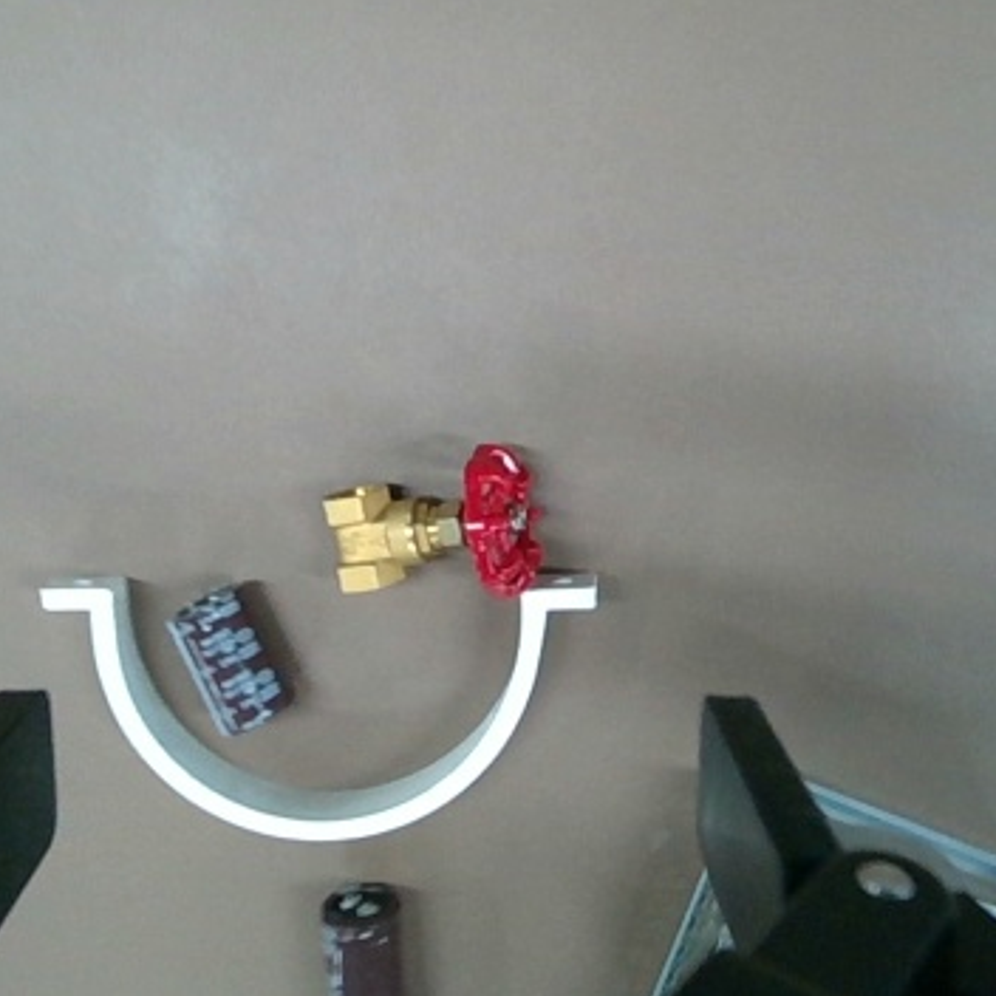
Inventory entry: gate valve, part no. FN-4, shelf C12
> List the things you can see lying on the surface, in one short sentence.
There is a brass valve with a red handwheel, a white U-shaped bracket, two dark cylinders with pale markings, and part of a light-edged container.
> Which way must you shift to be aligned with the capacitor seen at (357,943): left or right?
left
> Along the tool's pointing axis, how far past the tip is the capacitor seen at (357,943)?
~20.9cm
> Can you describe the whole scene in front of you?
A brass valve with a red handwheel lies on a plain brownish-grey surface, next to a white U-shaped bracket. Two dark cylindrical parts with pale markings are nearby, one of them inside the bracket's curve. My black gripper fingers show at the lower left and right, with part of a light-edged container at the lower right.
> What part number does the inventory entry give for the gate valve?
Part no. FN-4
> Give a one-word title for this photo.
Hardware
